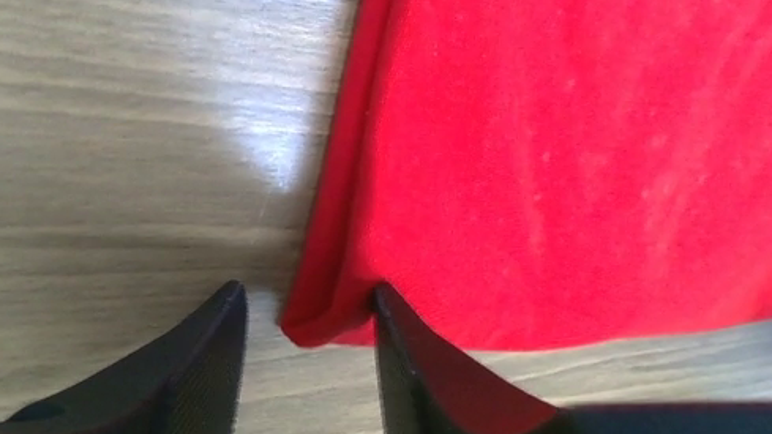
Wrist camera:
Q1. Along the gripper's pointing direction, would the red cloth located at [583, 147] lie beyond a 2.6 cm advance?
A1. Yes

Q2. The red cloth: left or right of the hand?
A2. Right

